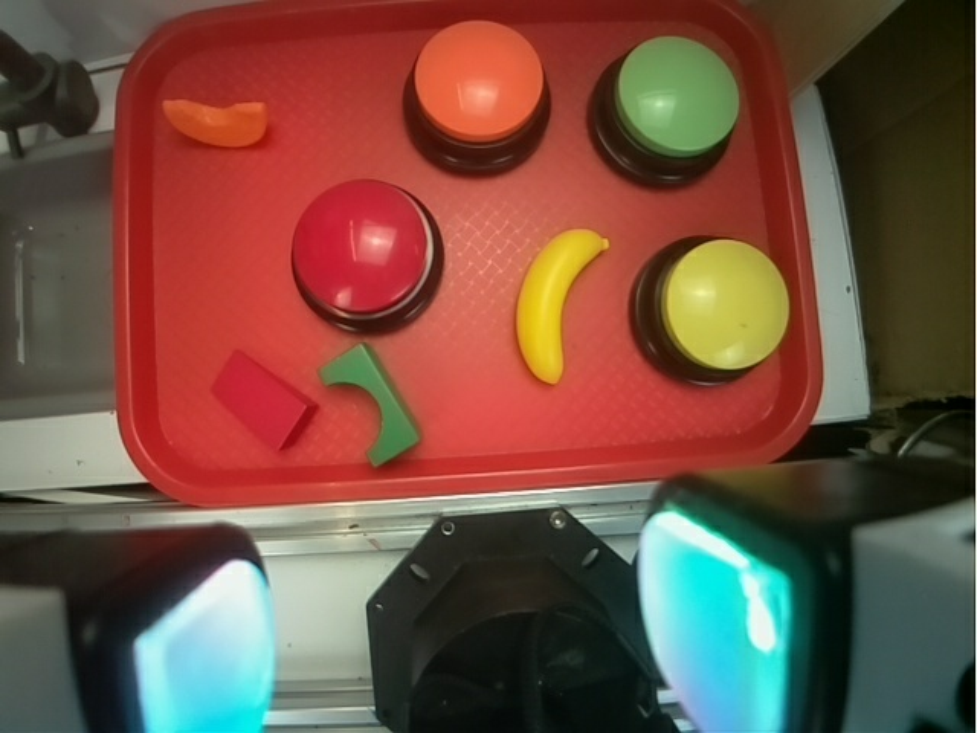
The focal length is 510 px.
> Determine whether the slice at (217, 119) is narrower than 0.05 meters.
yes
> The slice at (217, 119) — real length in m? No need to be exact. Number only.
0.06
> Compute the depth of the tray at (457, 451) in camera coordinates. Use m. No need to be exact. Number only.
0.29
